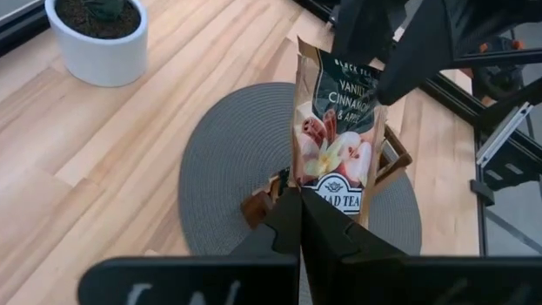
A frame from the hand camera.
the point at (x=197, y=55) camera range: 42.5 centimetres
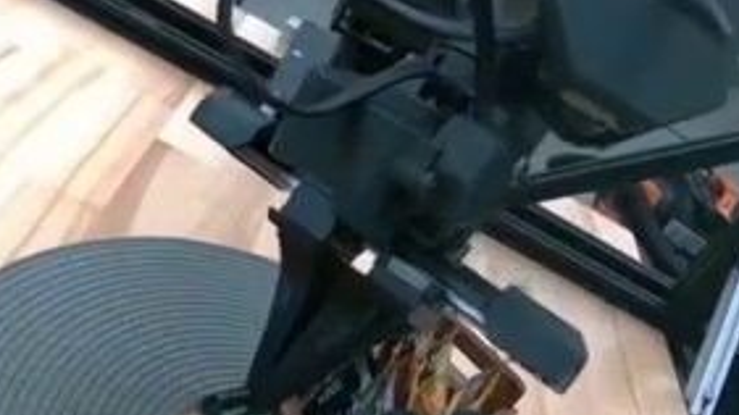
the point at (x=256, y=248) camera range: 56.6 centimetres
